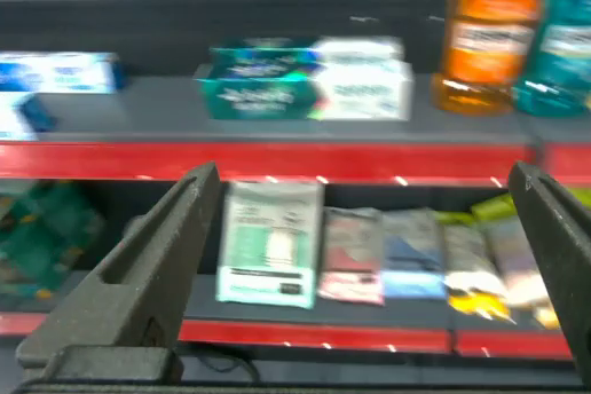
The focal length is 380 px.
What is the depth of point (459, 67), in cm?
37.0
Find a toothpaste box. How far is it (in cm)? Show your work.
Position in the image: (61, 72)
Opposite edges: (44, 92), (45, 53)
Size in pixels = sqrt((45 - 44)^2 + (92 - 53)^2) = 39 px
Real size ≈ 5.0 cm
Distance from the camera = focal length * real size / size in pixels = 380 * 5.0 / 39 = 48.7 cm
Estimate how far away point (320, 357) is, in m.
0.993
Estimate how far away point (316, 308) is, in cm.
69.5
